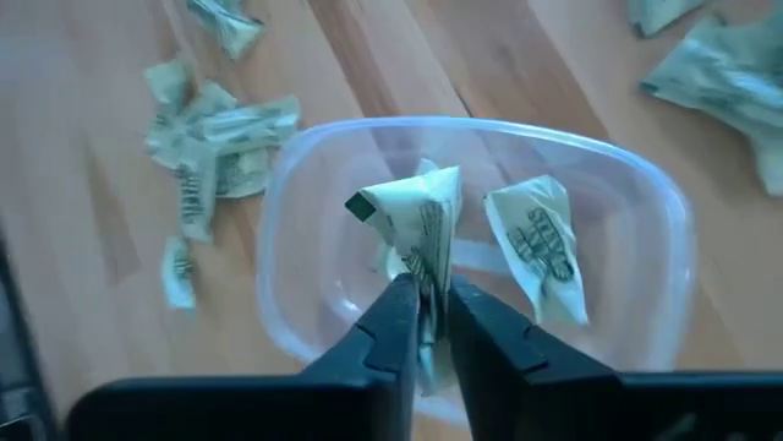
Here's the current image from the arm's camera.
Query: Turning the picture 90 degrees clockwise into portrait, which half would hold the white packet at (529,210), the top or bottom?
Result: Bottom
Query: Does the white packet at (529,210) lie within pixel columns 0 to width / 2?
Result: No
